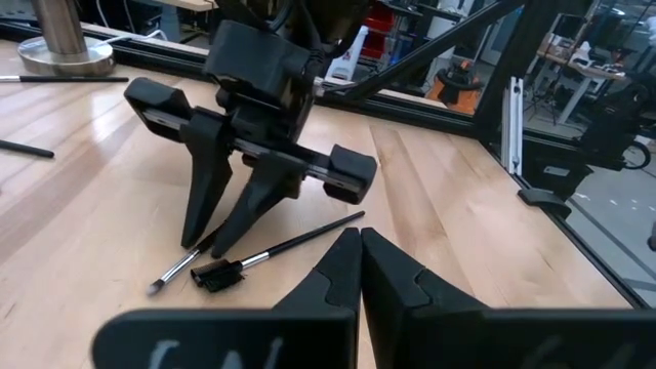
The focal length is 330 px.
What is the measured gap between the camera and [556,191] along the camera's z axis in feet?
1.939

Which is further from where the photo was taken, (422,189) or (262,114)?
(422,189)

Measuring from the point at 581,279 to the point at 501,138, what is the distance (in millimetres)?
257

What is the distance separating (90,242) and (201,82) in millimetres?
329

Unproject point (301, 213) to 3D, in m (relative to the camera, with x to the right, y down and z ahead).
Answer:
(-0.024, 0.022, 0.280)

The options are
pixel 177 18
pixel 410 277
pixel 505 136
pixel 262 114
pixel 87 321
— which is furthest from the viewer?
pixel 177 18

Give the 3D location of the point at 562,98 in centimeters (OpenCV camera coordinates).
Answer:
(272.3, -104.3, 386.8)

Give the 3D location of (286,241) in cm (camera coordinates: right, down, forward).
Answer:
(-3.2, 3.9, 24.3)

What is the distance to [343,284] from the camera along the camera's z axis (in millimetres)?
68

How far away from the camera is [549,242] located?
333 mm

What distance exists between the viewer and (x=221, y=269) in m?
0.203

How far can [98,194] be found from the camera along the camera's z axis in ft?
0.798

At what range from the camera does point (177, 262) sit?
0.206m

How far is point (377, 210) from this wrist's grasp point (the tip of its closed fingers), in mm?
202

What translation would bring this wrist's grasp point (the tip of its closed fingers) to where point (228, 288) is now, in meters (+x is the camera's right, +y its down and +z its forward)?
(-0.073, 0.042, 0.092)

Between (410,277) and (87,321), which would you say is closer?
(410,277)

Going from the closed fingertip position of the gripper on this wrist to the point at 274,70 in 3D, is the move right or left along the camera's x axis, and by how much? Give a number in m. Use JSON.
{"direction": "left", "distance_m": 0.041}

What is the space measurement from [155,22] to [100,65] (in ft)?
5.751

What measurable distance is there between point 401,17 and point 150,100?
373.9 cm

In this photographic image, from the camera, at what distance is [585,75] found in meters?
3.589

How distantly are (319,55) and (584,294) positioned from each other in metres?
0.288

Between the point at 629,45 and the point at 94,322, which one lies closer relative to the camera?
the point at 94,322

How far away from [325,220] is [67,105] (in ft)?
0.982

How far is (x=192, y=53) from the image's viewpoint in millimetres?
520

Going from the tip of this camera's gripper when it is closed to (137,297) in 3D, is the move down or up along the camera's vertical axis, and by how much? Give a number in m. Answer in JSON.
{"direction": "down", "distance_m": 0.042}

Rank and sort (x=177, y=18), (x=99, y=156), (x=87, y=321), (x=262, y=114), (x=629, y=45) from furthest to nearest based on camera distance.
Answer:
(x=629, y=45), (x=177, y=18), (x=99, y=156), (x=262, y=114), (x=87, y=321)

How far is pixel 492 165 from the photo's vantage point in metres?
0.471
